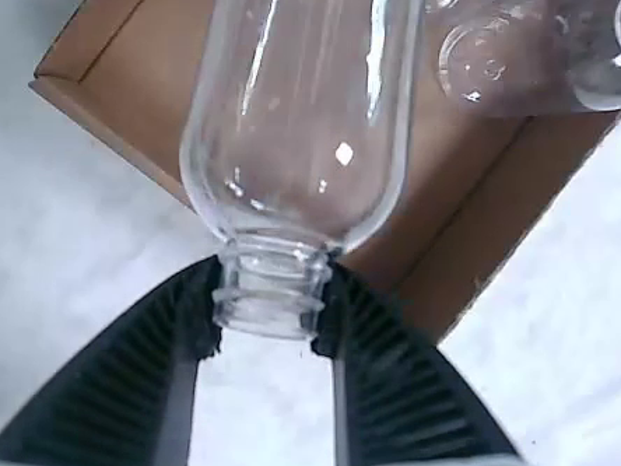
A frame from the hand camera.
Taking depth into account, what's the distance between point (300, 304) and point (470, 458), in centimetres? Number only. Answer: 5.0
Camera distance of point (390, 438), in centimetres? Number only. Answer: 9.2
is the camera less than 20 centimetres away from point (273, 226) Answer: Yes.
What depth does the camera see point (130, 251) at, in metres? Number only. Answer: 0.261
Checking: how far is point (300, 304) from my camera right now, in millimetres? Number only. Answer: 128
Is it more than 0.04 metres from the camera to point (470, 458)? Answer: Yes.
